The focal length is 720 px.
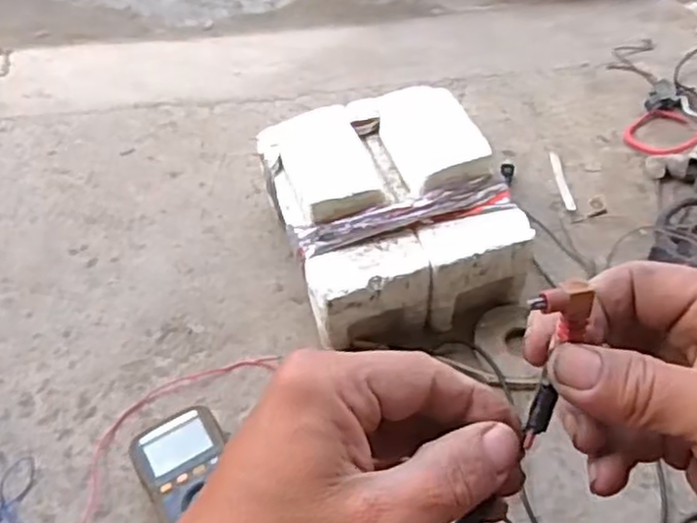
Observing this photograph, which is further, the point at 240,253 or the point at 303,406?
the point at 240,253

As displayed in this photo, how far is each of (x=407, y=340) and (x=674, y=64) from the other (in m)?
0.66

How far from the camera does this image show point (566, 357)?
0.25 meters

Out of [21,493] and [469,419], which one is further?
[21,493]

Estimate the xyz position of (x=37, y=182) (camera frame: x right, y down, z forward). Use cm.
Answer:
(-44.0, -11.5, 103.9)

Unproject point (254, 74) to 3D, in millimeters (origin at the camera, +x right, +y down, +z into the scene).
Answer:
(-155, -316, 1193)

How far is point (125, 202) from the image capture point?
3.349ft

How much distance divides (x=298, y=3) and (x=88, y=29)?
1.328ft

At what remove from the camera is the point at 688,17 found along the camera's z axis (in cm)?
124.8

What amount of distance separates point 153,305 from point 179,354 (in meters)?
0.09

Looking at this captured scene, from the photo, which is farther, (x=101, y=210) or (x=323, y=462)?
(x=101, y=210)

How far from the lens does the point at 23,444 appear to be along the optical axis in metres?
0.80

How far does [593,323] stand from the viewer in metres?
0.26

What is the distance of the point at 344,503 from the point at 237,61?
110.7 cm

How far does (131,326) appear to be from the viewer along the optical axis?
892 millimetres

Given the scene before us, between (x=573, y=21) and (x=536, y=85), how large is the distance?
0.20 meters

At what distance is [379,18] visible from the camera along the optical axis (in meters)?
1.34

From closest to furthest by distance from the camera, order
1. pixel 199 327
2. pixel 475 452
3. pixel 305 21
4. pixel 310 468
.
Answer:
pixel 310 468 → pixel 475 452 → pixel 199 327 → pixel 305 21

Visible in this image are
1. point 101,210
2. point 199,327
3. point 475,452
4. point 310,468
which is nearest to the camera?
point 310,468

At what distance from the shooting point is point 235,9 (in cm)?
139.6

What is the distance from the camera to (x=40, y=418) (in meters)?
0.81

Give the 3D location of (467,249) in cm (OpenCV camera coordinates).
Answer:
(13.4, -1.5, 79.4)

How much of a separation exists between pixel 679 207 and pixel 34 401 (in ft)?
2.72
